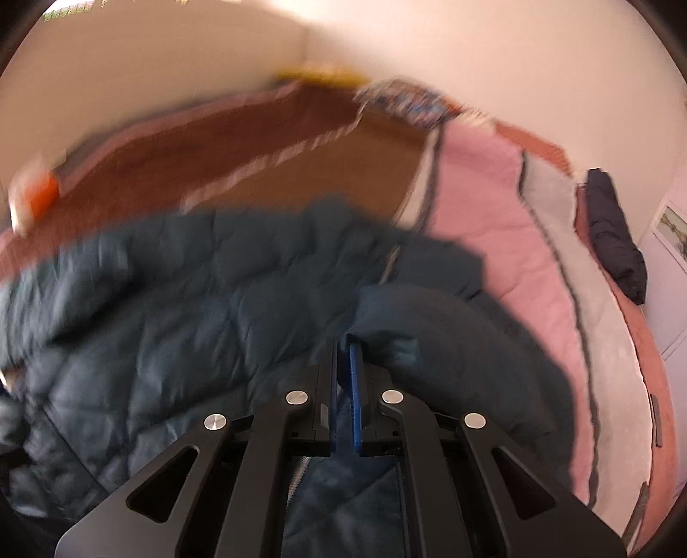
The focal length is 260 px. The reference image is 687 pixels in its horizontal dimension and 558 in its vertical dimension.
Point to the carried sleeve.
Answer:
(430,326)

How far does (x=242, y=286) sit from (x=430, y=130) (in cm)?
98.9

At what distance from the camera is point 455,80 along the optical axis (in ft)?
3.300

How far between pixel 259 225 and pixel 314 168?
0.292 meters

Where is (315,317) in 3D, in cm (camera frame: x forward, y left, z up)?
(25.3, 2.4, -3.4)

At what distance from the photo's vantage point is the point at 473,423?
2.39 inches

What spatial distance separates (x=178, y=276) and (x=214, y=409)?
14.1 cm

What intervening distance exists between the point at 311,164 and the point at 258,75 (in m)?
0.863

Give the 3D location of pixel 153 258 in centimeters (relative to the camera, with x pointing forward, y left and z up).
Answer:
(23.3, 20.0, 2.5)

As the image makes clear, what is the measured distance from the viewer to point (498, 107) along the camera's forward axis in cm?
100.1

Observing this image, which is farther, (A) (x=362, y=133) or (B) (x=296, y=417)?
(A) (x=362, y=133)

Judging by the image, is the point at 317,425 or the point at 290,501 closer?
the point at 317,425

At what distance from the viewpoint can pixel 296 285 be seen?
0.897ft

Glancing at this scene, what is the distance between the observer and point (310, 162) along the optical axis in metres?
0.562

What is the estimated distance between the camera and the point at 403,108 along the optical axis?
890 millimetres

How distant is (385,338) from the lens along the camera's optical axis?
112 mm

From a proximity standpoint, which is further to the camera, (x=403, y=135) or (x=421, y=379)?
(x=403, y=135)

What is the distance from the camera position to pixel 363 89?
1.058m
